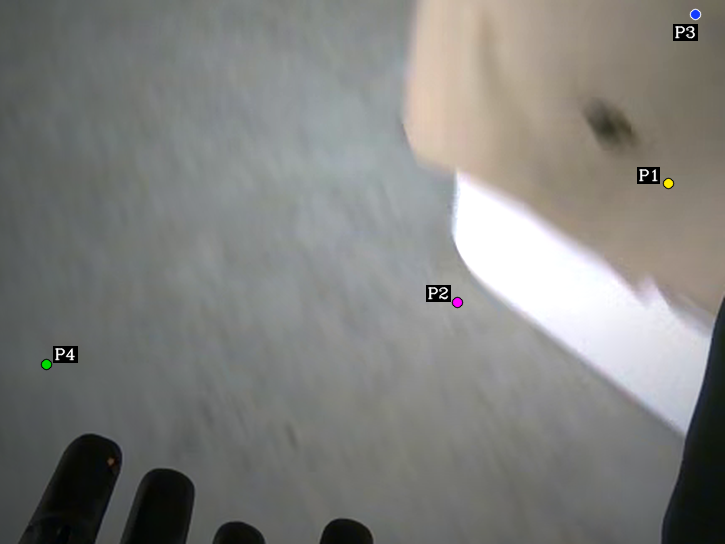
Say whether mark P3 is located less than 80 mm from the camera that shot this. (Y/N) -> N
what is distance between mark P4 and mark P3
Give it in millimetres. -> ~556 mm
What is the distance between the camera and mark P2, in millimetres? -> ~580 mm
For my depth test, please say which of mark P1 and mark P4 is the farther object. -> mark P4
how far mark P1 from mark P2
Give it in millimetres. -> ~342 mm
